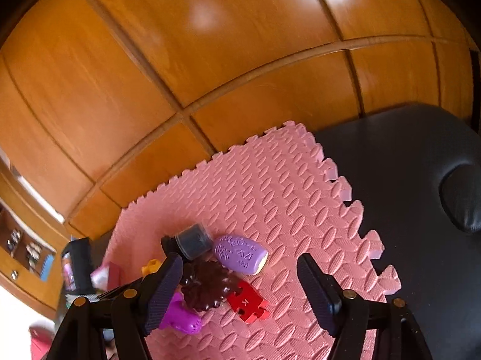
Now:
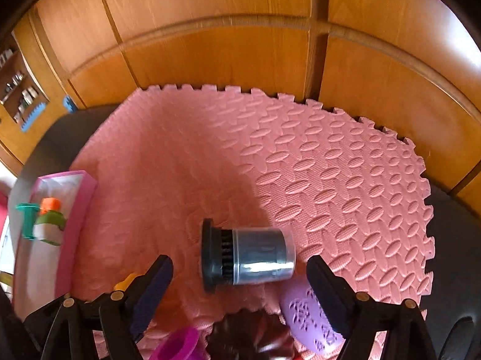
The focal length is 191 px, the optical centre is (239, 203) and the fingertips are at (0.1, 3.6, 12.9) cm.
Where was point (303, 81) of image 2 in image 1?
[201, 148]
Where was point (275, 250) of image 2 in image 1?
[195, 231]
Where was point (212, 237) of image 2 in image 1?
[165, 244]
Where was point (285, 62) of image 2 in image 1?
[186, 146]
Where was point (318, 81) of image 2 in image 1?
[209, 141]
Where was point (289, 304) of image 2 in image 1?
[215, 251]
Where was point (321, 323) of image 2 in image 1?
[234, 249]
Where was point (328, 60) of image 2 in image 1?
[202, 126]
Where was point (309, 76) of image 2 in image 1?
[203, 142]
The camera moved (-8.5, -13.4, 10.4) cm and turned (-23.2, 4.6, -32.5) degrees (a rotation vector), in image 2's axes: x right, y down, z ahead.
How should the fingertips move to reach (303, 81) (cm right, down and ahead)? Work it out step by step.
Match in image 1: (201, 148)
Lens distortion: too large to triangulate
Estimated depth ≈ 23.4 cm
Right of the camera ≈ 9.7 cm
Down from the camera ≈ -18.6 cm
From the fingertips = (right, down, depth) - fingertips = (9.7, -18.6, 23.4) - (0.1, 3.6, 12.9) = (9.6, -22.2, 10.5) cm
Between the fingers? no
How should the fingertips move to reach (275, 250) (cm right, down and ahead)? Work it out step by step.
Match in image 1: (195, 231)
Lens distortion: small
With the camera's turn undone = (195, 231) rotated by (23.2, -4.6, 32.5) degrees = (190, 121)
Disparity in y = 121 - 250 = -129 px
Pixels from centre = 121 - 203 = -82 px
Depth = (focal length × move down - pixels from centre × move ahead) / disparity = (191 × (-13.4) - (-82) × 10.4) / (-129) = (-2559.4 - (-852.8)) / (-129) = -1706.6 / (-129) = 13.2 cm
Right of the camera ≈ 2.6 cm
Down from the camera ≈ 3.4 cm
From the fingertips = (right, down, depth) - fingertips = (2.6, 3.4, 13.2) - (0.1, 3.6, 12.9) = (2.5, -0.2, 0.3) cm
Between the fingers? maybe
